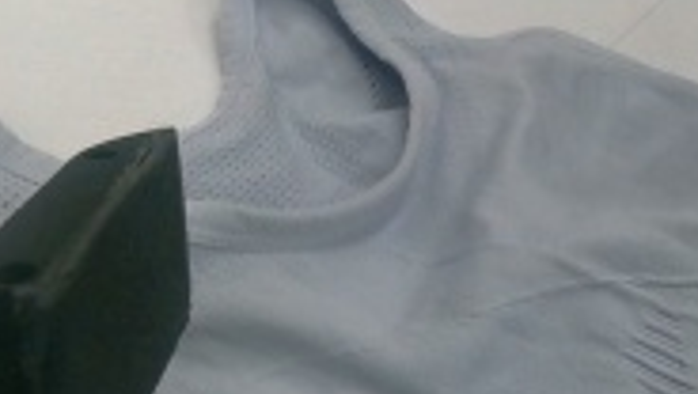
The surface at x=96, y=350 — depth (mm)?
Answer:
I'd say 87 mm.
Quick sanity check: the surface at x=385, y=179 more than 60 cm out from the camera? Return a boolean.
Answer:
false
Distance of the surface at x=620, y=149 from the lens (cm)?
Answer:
36.7 cm.
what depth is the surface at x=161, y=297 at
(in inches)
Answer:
The surface at x=161, y=297 sits about 4.1 in away.
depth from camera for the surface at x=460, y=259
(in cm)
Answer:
Looks like 30.5 cm.
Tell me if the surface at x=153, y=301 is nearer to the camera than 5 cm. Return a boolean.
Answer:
false
